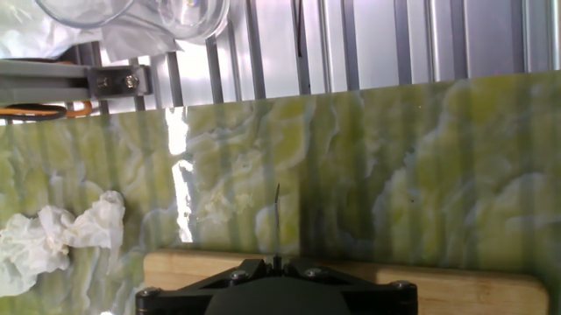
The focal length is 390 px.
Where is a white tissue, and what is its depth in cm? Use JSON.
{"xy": [38, 239], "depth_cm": 40.9}
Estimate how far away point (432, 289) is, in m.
0.307
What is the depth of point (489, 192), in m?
0.303
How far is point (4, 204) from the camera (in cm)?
43.6
